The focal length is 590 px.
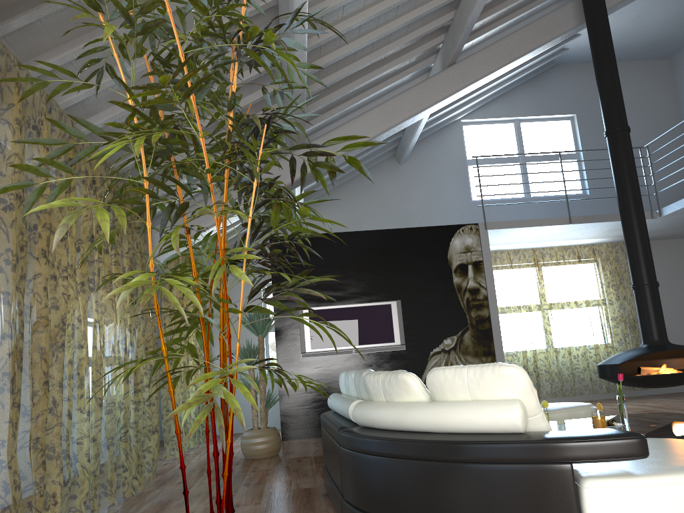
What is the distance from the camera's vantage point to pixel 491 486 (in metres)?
2.16

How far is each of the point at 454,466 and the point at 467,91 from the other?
18.0ft

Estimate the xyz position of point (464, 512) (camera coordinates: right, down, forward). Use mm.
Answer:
(456, 953, 2205)

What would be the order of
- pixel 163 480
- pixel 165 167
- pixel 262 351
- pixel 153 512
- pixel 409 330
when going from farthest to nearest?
pixel 409 330, pixel 262 351, pixel 163 480, pixel 153 512, pixel 165 167

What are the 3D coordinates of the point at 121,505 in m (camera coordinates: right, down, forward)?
(-1.54, 1.75, 4.15)

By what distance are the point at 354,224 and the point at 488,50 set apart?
372cm

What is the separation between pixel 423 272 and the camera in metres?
7.88

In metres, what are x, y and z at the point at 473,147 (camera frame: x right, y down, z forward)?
(2.27, -1.88, 10.21)

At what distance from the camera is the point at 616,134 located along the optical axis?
610 centimetres

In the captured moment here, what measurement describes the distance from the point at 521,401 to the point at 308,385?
0.82 metres

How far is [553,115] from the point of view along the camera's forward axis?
33.8ft

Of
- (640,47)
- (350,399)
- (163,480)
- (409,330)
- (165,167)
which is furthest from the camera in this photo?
(640,47)

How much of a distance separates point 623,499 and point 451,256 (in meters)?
6.05

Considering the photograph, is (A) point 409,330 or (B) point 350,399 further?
(A) point 409,330

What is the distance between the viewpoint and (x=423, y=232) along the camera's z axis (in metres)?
7.98

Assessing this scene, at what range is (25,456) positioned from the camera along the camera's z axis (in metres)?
5.73

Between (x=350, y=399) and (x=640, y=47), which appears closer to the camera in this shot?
(x=350, y=399)

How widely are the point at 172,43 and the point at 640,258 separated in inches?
208

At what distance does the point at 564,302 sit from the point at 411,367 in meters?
8.02

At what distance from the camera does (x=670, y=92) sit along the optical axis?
1054 cm

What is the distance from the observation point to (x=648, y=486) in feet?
6.47

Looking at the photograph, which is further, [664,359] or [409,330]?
[409,330]

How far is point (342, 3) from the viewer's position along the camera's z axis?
4633 millimetres
